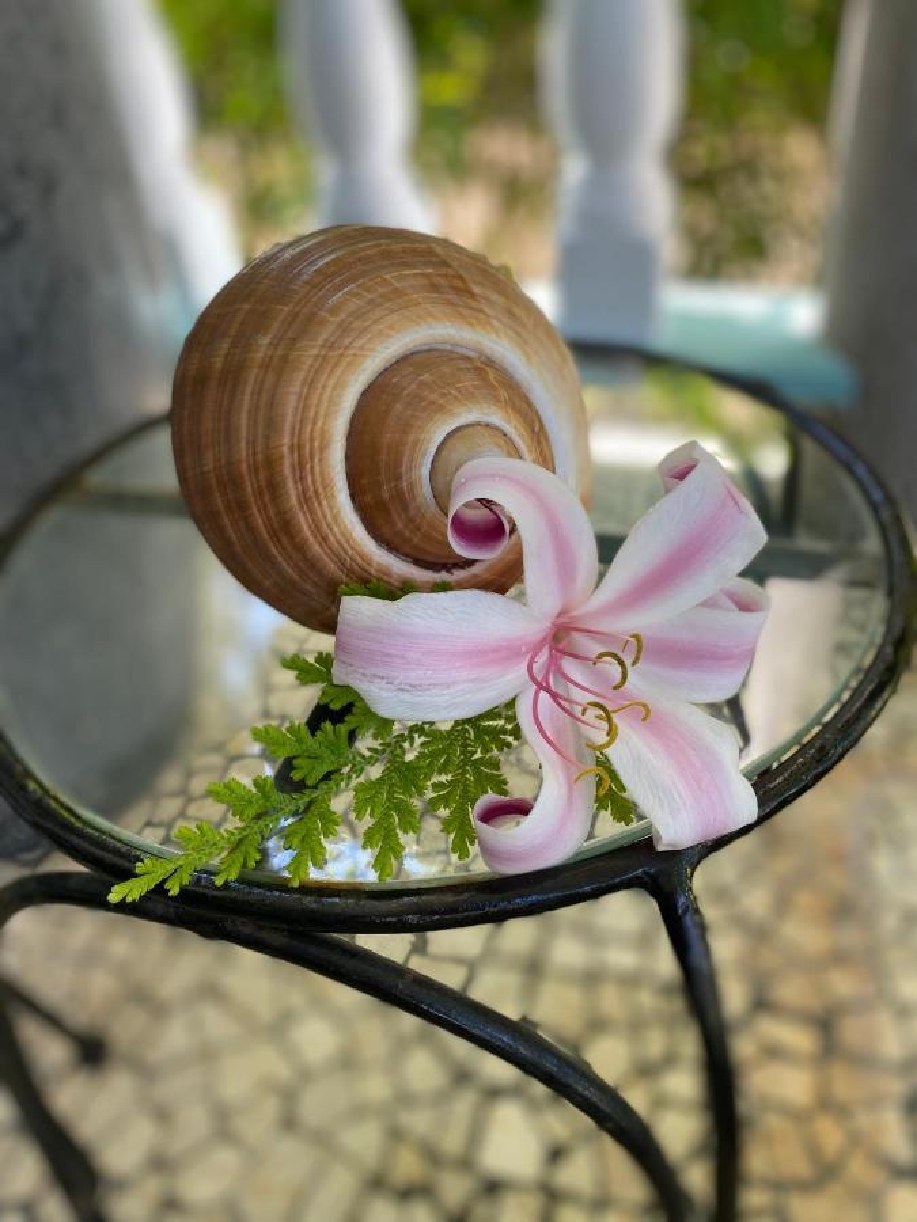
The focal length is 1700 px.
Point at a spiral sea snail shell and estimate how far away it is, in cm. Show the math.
Location: (364, 413)
Endpoints: (197, 519), (535, 307)
Apparent size = √((535 − 197)² + (519 − 307)²) = 399 px
Physical size ≈ 10.9 cm
Depth = focal length × physical size ÷ apparent size = 1700 × 10.9 ÷ 399 = 46.4 cm
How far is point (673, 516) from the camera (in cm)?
44.9
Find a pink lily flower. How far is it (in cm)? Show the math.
Location: (583, 655)
Endpoints: (338, 634), (746, 667)
Apparent size = √((746 − 338)² + (667 − 634)²) = 409 px
Physical size ≈ 10.8 cm
Depth = focal length × physical size ÷ apparent size = 1700 × 10.8 ÷ 409 = 44.9 cm
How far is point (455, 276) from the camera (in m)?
0.48
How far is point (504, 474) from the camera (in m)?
0.44
